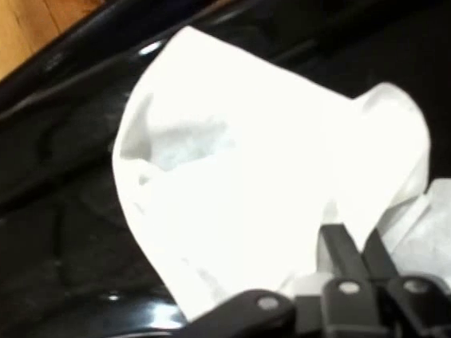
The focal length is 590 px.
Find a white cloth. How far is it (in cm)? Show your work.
Pixel: (255, 158)
Edge pixels: (113, 151), (409, 234)
Apparent size = sqrt((409 - 113)^2 + (234 - 151)^2) = 307 px
Real size: about 9.1 cm
Depth = focal length * real size / apparent size = 590 * 9.1 / 307 = 17.5 cm
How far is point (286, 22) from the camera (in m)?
0.177
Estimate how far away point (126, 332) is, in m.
0.171
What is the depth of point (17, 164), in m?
0.178
